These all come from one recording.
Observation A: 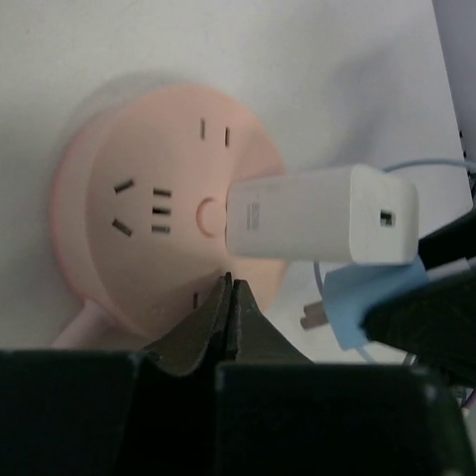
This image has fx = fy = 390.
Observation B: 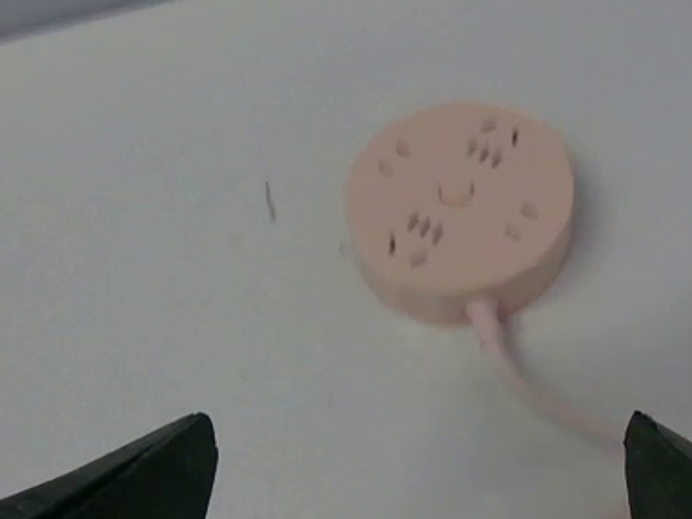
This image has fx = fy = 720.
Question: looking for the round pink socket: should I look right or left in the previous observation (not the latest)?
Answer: left

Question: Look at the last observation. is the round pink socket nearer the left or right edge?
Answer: right

